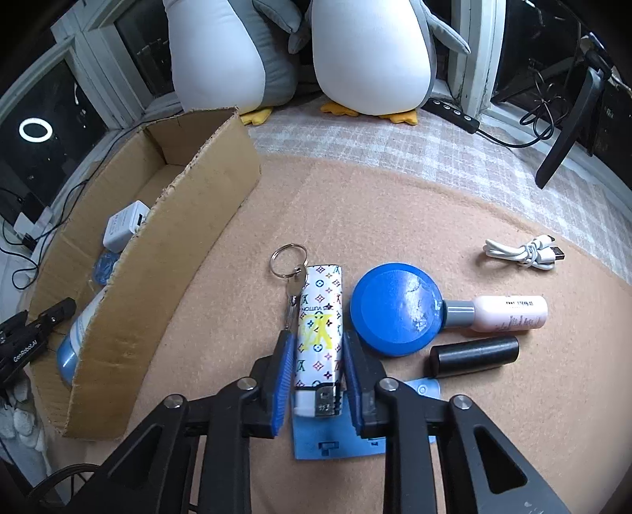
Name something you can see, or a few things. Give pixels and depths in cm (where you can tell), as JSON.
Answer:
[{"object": "patterned lighter", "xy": [320, 312], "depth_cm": 12.1}, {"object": "coiled white cable", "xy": [521, 253]}, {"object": "pink bottle", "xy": [510, 312], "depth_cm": 10.0}, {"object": "ring", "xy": [294, 285]}, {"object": "blue round compact", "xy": [395, 308], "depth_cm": 11.7}, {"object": "black cylinder", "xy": [474, 356], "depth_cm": 10.0}]

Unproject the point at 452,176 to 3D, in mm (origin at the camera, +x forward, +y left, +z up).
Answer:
(167, -110, 81)

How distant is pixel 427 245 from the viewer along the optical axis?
14.4 cm

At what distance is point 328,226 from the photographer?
16.0 cm

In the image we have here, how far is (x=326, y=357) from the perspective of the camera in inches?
4.29

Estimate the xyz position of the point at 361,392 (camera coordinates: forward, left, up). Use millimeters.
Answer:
(76, -15, -40)

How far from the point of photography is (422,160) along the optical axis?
178 millimetres

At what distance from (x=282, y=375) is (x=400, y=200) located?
0.138m

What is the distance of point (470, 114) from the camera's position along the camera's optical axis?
199 mm

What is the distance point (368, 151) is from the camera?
19.1 centimetres

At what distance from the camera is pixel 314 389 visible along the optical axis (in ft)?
0.338

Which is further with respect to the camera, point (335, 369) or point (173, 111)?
point (173, 111)

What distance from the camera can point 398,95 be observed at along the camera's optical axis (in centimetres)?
17.2

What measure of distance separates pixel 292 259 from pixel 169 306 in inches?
3.52

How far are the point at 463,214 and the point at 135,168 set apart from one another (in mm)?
324

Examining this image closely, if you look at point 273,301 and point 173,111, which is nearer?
point 273,301

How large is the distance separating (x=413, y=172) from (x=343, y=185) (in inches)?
2.35
